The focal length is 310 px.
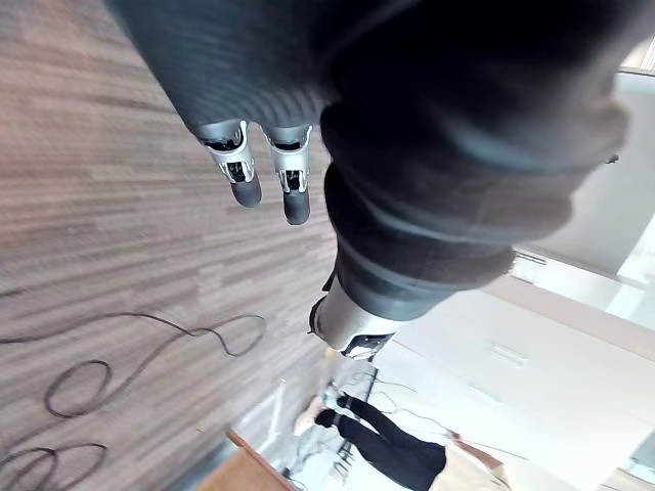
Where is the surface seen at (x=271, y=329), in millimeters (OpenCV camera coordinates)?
(-259, 296, 1282)

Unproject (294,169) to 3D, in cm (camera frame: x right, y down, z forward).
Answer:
(-2.0, -4.4, 15.5)

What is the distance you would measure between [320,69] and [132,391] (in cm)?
102.1

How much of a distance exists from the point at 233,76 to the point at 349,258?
0.057 meters

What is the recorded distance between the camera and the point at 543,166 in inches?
2.43

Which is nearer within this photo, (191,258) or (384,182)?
(384,182)

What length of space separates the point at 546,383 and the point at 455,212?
270.5cm

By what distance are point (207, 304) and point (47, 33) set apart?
0.671 meters

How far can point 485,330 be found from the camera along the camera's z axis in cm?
232.8

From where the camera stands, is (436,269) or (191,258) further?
(191,258)

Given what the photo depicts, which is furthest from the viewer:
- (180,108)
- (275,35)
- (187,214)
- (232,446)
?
(232,446)

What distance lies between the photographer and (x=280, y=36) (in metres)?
0.065

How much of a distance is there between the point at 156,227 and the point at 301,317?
2.845 feet

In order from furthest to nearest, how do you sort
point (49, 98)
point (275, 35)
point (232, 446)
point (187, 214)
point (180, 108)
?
point (232, 446) → point (187, 214) → point (49, 98) → point (180, 108) → point (275, 35)

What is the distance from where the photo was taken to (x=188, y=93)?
0.085m

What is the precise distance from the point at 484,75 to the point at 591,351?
2567mm

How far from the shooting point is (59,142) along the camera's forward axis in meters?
0.490

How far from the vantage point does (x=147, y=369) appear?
852 mm

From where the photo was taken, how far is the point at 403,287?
0.304ft

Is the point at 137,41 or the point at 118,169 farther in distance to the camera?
the point at 118,169

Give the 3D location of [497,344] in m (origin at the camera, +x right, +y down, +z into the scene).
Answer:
(1.199, 0.633, 2.303)

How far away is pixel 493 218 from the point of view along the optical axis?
0.069 metres

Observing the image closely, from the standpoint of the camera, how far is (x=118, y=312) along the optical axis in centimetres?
70.8
